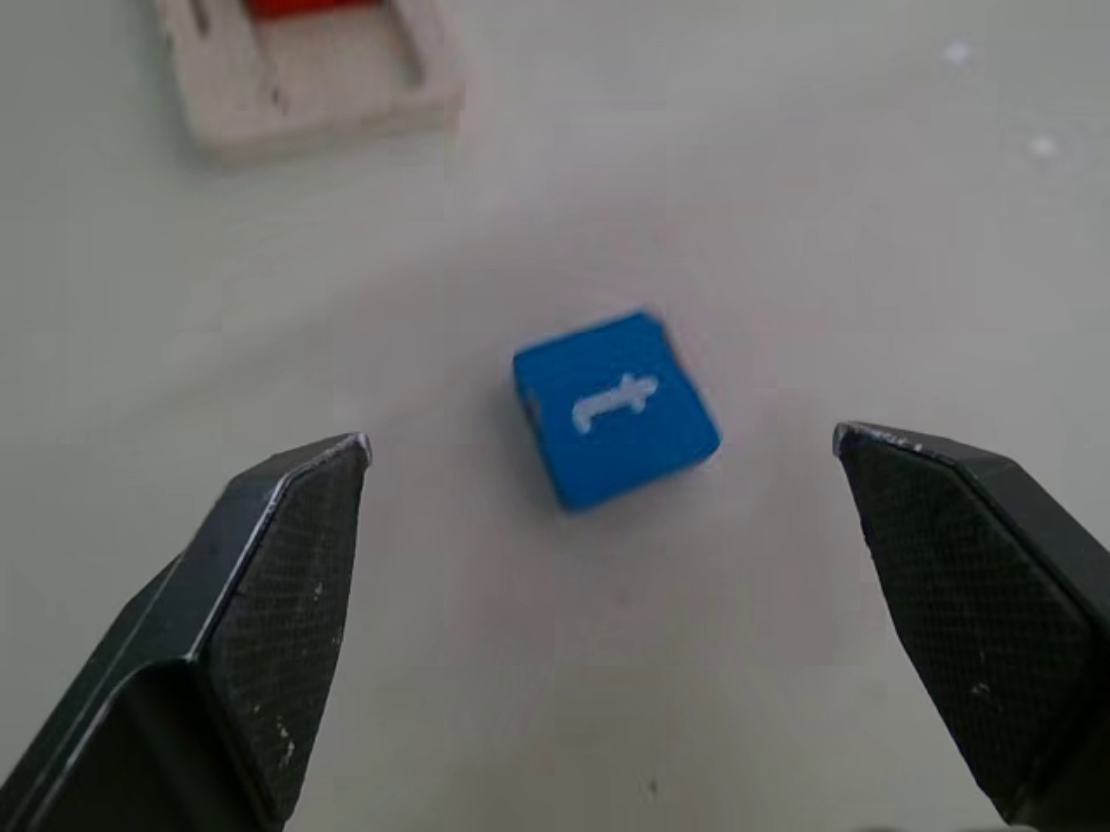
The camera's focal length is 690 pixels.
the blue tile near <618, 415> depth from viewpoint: 123 mm.
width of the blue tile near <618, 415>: 30 mm.
